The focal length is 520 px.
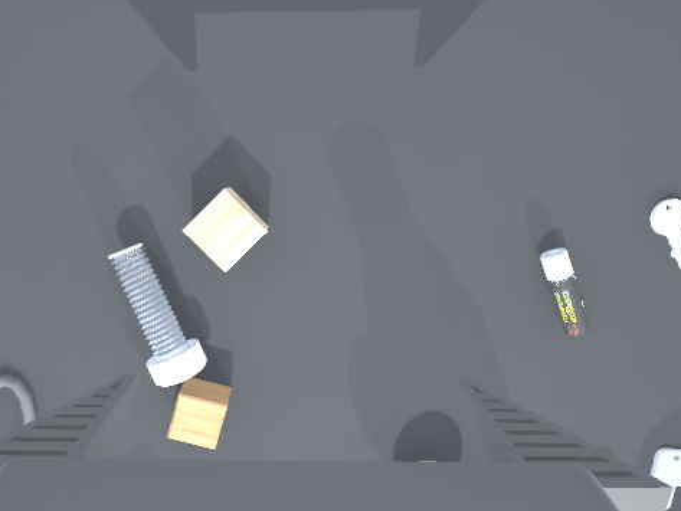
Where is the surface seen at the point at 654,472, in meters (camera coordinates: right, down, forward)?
(0.199, 0.139, 0.344)

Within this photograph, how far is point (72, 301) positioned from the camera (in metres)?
0.29

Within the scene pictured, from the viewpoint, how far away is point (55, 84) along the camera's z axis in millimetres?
270

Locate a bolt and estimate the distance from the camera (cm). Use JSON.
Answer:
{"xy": [157, 321], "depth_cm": 27.3}

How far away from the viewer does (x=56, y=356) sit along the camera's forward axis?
0.954ft

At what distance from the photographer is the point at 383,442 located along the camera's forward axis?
0.32 m

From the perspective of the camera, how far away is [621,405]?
0.34 metres

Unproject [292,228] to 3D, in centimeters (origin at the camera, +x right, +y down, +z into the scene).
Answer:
(-2.8, -1.5, 29.6)

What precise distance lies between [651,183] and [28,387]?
382 millimetres

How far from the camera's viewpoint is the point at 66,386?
0.29m

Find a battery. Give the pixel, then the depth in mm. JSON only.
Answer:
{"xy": [565, 291], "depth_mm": 306}

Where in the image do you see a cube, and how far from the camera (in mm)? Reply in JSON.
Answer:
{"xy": [226, 229], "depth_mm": 262}

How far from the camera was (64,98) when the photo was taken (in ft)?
0.89

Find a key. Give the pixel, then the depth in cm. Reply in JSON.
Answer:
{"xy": [673, 228], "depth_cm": 31.9}

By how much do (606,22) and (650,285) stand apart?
0.15 meters

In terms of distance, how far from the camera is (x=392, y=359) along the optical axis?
315mm

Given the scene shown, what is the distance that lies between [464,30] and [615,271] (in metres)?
0.16
